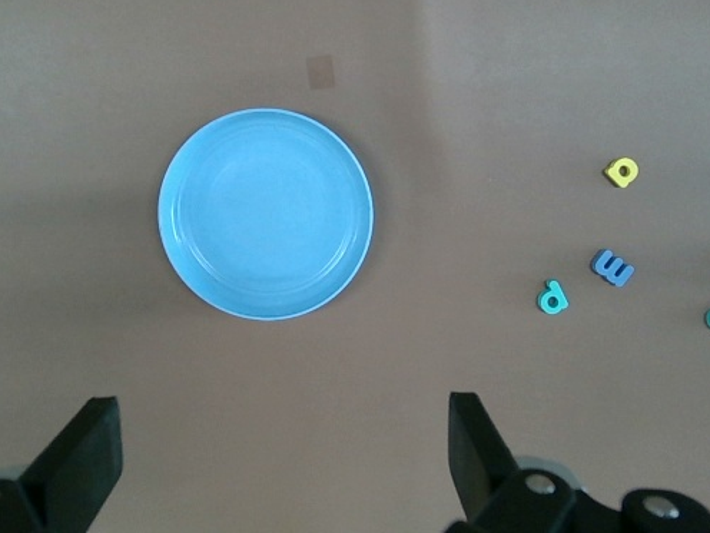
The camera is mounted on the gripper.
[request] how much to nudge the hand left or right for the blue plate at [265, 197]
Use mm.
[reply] left by 44 millimeters
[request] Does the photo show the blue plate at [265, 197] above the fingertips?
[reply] yes
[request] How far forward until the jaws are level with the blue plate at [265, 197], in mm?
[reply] approximately 369 millimeters
